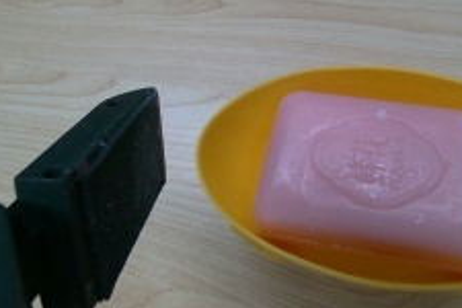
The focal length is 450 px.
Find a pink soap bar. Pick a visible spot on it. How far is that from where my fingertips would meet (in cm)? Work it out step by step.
Where the fingertips would meet: at (329, 130), depth ~ 11.2 cm
Pink soap bar: at (378, 183), depth ~ 14.4 cm
Forward = object depth - fingertip depth = 14.4 - 11.2 = 3.2 cm
Right of the fingertips ~ 1.9 cm
Down from the fingertips ~ 2.0 cm
Total distance = sqrt(forward**2 + right**2 + down**2) = sqrt(3.2**2 + 1.9**2 + 2.0**2) = 4.2 cm
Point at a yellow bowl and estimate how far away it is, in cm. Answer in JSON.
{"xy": [233, 142], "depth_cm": 16.8}
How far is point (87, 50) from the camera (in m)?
0.264
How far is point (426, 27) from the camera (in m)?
0.241
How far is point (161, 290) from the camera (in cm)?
18.9
